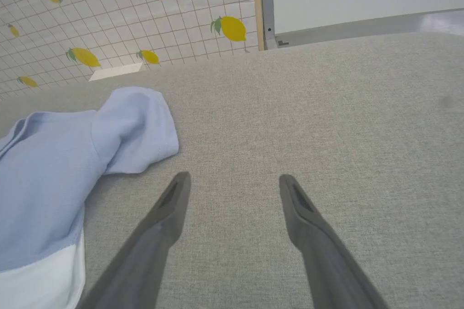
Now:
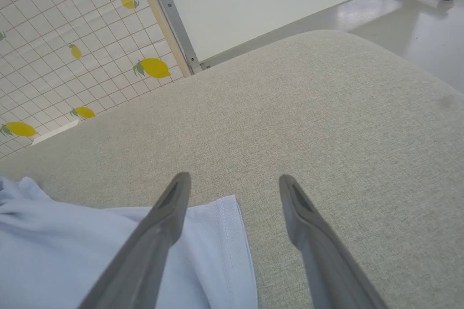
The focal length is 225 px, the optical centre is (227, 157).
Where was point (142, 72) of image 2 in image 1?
[218, 30]
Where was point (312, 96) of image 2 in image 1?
[456, 107]
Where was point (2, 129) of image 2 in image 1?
[68, 53]
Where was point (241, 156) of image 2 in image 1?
[370, 151]
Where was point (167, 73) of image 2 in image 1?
[243, 38]
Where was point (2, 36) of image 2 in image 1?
out of view
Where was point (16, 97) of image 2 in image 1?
[90, 24]
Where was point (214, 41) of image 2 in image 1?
[297, 15]
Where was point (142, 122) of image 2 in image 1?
[244, 83]
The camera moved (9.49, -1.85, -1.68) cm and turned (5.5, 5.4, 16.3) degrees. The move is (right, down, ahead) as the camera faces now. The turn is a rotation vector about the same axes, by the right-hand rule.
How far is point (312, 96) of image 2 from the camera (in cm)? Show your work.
In image 1: (456, 107)
Lens distortion: too large to triangulate
Depth ≈ 27.5 cm
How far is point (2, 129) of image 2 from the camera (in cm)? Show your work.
In image 1: (68, 53)
Lens distortion: too large to triangulate
Depth ≈ 82.8 cm
